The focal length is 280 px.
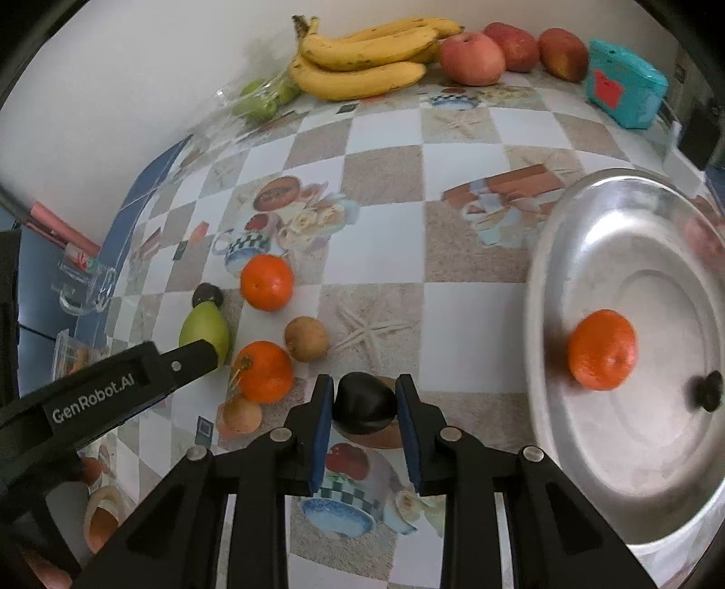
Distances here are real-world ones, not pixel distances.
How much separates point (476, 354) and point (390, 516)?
0.10 m

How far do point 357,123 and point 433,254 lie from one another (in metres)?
0.17

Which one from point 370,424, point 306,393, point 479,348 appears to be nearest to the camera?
point 370,424

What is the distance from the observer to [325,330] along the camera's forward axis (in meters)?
0.16

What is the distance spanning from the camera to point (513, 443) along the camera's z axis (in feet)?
0.39

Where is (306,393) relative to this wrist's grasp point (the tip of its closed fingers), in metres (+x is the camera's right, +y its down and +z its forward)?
(-0.034, 0.014, 0.034)

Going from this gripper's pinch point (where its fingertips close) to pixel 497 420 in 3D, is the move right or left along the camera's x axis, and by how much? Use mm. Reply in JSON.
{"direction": "right", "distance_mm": 70}

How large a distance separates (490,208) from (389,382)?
0.13 metres

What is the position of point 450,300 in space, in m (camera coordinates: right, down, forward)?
(0.051, -0.006, 0.154)

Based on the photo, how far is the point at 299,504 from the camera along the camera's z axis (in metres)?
0.14

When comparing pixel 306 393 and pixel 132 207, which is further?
pixel 132 207

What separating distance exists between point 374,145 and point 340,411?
214 millimetres

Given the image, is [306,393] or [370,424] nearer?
[370,424]

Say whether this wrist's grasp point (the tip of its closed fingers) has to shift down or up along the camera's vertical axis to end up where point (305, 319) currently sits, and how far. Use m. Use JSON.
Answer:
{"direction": "up", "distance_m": 0.032}

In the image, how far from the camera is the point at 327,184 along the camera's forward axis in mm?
215

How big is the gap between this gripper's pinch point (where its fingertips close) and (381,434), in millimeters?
35

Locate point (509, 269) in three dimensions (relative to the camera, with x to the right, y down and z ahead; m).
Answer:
(0.088, -0.025, 0.147)

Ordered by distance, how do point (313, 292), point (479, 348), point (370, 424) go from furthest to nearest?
point (313, 292) > point (479, 348) > point (370, 424)

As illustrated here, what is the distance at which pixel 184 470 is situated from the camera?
0.05 m

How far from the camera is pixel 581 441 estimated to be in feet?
0.33

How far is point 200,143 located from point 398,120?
380 mm

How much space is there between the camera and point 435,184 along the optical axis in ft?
0.59

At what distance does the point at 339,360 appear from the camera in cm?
16.4

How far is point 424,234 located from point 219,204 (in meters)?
0.23

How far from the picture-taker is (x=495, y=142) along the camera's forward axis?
0.581ft

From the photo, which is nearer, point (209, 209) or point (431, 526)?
point (431, 526)

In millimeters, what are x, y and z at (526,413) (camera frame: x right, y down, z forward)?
(87, 54, 120)
